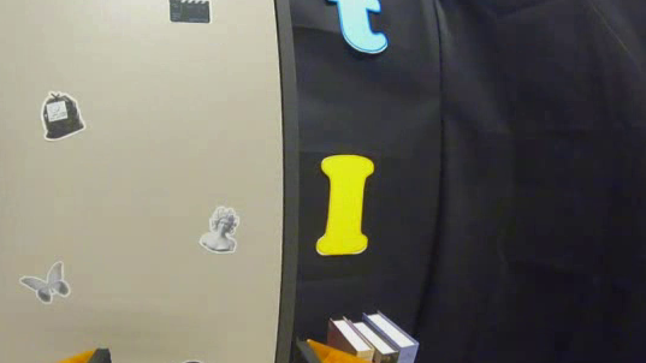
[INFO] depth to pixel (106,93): 26.9 centimeters
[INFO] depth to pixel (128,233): 28.2 centimeters
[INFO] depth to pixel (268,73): 38.6 centimeters
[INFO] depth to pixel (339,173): 106.2 centimeters
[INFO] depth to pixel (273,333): 40.5 centimeters
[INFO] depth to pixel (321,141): 104.2 centimeters
